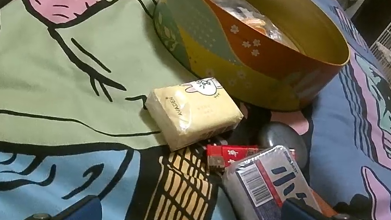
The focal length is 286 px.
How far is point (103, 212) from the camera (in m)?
0.184
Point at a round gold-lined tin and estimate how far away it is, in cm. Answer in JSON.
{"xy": [277, 86], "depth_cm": 29.4}
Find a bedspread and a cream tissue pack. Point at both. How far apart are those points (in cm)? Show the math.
Bedspread: at (18, 78), depth ≈ 21.1 cm
Cream tissue pack: at (194, 116), depth ≈ 23.7 cm
Difference in the image plane ≈ 15.6 cm
Depth difference = 23.7 − 21.1 = 2.6 cm
Distance = √(difference in the image plane² + depth difference²) = √(15.6² + 2.6²) = 15.8 cm
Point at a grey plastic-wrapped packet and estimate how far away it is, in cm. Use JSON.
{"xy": [267, 193], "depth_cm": 20.1}
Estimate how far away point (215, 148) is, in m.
0.248
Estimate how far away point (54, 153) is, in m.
0.183
